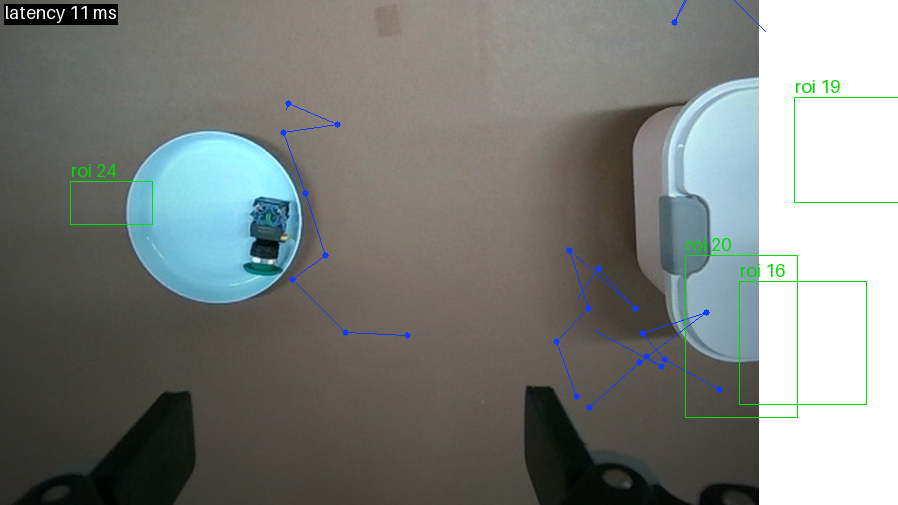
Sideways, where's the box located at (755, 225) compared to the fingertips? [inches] right: 11.7
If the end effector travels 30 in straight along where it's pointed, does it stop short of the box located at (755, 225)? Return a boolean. False
